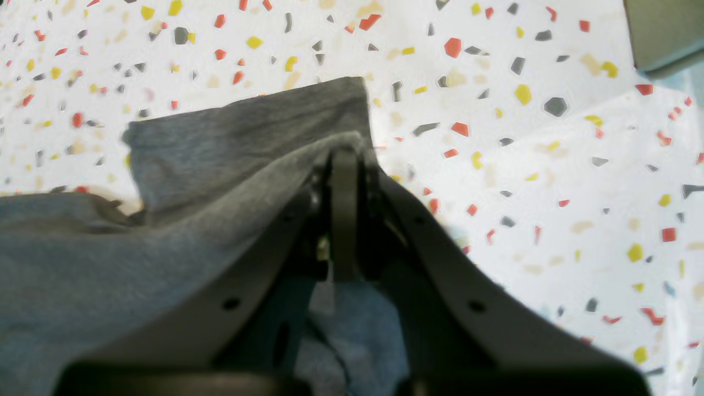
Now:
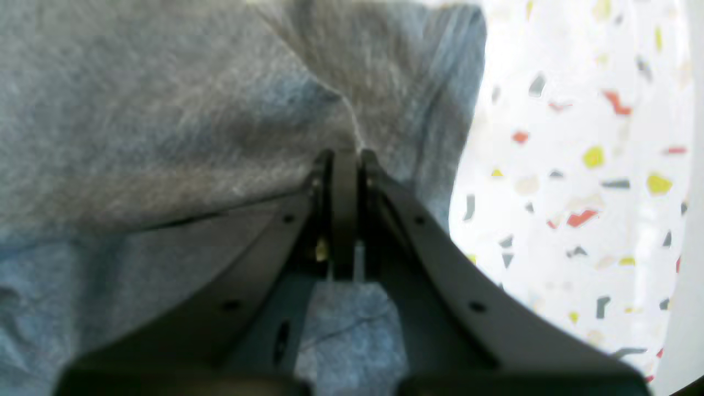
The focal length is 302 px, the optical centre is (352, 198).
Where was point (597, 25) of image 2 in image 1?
[631, 265]
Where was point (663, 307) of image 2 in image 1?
out of view
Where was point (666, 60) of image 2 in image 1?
[693, 285]
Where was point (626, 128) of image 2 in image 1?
[670, 333]
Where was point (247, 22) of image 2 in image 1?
hidden
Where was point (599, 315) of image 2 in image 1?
out of view
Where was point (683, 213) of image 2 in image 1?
out of view
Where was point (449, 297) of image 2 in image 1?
on the gripper
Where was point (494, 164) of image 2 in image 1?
hidden
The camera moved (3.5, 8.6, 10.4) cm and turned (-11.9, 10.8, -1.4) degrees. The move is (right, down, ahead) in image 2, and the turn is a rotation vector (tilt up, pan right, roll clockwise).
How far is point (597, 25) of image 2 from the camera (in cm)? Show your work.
In image 1: (631, 265)
Lens distortion: small
Corrected for the turn = (631, 265) rotated by (11.9, -10.8, 1.4) degrees = (535, 202)
Disparity in y = 202 − 25 = 177 px
Pixels from centre = 202 − 198 = 4 px
Depth = (focal length × move down − pixels from centre × move ahead) ÷ disparity = (302 × 8.6 − 4 × 10.4) ÷ 177 = (2597.2 − 41.6) ÷ 177 = 2555.6 ÷ 177 = 14.4 cm
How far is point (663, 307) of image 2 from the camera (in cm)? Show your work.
In image 1: out of view, so can't triangulate
Depth ≈ 17.5 cm
